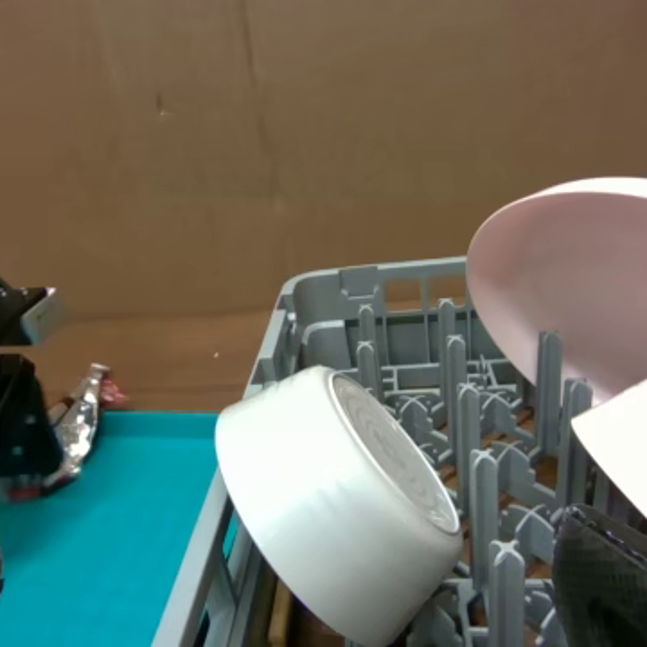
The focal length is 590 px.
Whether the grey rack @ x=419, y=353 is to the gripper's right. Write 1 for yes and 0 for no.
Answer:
1
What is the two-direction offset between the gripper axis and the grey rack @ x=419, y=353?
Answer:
11.0 centimeters to the right and 13.7 centimeters down
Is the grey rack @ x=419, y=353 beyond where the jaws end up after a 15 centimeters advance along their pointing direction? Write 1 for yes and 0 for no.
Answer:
1
